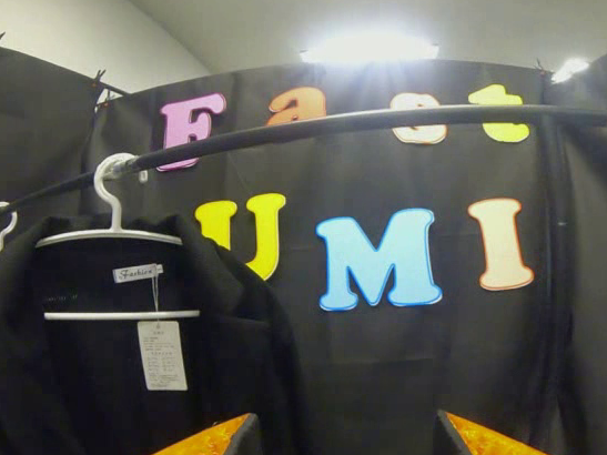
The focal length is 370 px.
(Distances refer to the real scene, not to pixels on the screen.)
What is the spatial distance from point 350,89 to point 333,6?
5.371 feet

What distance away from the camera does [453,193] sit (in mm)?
971

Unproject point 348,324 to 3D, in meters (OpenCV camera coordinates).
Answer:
(0.123, 0.304, 0.946)

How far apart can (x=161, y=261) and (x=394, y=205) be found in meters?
0.780

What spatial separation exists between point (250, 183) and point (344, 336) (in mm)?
619

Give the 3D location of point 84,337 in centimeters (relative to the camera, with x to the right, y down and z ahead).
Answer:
(-23.8, 12.2, 31.2)

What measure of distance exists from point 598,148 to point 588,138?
59mm

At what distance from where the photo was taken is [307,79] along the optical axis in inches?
46.82

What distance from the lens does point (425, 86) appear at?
1.099m

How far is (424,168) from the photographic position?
3.335ft

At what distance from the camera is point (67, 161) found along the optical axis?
1.208m

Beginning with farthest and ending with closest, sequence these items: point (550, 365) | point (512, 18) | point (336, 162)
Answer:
1. point (512, 18)
2. point (336, 162)
3. point (550, 365)

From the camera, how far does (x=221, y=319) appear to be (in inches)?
13.30

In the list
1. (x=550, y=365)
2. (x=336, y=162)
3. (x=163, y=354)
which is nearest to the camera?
(x=163, y=354)

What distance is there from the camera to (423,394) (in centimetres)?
84.0

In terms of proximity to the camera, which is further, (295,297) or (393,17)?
(393,17)

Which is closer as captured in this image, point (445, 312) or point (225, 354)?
point (225, 354)

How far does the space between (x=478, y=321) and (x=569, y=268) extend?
0.318 metres

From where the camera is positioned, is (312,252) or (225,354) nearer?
(225,354)

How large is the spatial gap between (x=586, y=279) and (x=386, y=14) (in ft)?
8.160

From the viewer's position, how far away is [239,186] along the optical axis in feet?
3.802

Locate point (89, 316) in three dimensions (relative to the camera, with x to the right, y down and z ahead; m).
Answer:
(-0.228, 0.096, 0.315)

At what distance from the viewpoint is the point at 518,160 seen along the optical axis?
3.088 feet
